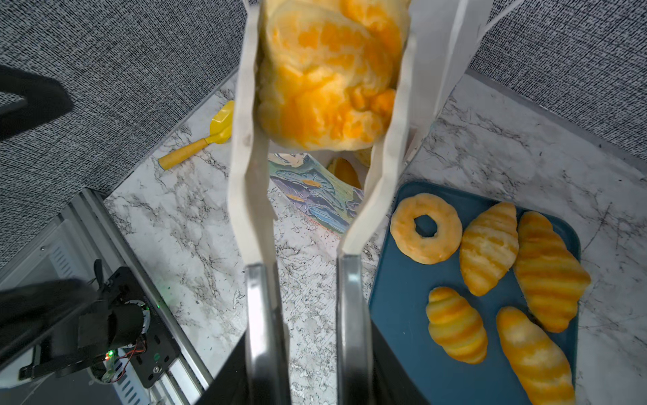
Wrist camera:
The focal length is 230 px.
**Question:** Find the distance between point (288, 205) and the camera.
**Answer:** about 0.434 meters

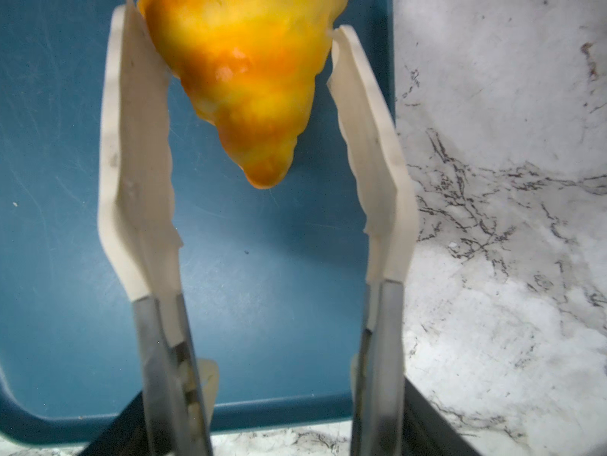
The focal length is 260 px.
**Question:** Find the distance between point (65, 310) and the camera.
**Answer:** about 0.148 meters

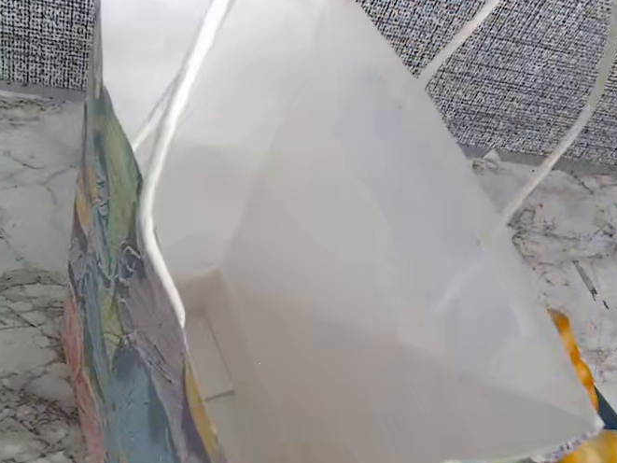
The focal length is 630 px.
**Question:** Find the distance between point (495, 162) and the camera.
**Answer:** about 0.738 meters

